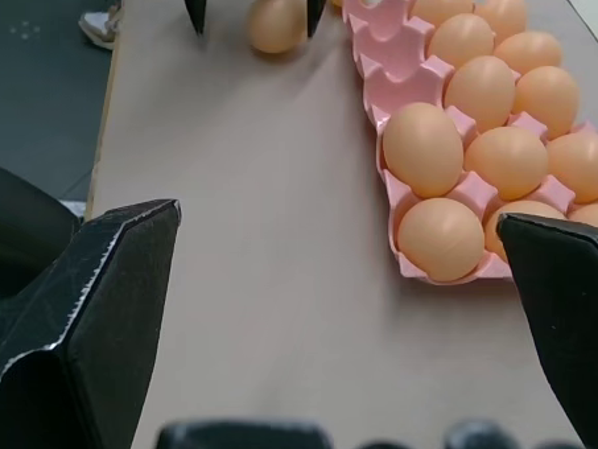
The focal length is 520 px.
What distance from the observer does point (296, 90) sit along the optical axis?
330 millimetres

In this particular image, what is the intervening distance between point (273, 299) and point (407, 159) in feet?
0.303

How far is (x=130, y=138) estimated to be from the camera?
28.8 cm

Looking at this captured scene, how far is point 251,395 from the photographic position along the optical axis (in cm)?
21.7

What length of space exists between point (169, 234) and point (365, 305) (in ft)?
0.554

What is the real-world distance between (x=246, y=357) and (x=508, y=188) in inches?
6.02

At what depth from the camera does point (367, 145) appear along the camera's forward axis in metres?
0.312

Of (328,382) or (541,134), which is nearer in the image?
(328,382)

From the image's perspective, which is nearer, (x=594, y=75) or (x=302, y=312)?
(x=302, y=312)

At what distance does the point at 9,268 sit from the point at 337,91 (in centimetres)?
29.5

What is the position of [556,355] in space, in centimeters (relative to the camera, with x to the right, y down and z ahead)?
(4.1, 2.1, 8.4)

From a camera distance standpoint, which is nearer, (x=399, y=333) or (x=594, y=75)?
(x=399, y=333)

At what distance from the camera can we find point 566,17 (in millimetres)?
430

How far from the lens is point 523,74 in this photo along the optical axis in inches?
12.66

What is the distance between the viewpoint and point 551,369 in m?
0.087

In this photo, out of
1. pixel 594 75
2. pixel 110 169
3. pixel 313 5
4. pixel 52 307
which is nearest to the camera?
pixel 52 307

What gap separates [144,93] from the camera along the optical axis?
31.0 cm

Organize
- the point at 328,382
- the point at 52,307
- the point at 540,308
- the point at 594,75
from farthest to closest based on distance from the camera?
1. the point at 594,75
2. the point at 328,382
3. the point at 540,308
4. the point at 52,307

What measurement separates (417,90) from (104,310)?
27.9cm

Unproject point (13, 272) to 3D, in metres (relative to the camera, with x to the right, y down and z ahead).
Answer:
(-0.230, 0.039, 0.424)

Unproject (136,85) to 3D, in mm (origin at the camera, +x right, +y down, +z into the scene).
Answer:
(-98, -85, 312)

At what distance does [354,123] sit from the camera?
321 millimetres

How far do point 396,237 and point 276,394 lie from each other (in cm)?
9.1
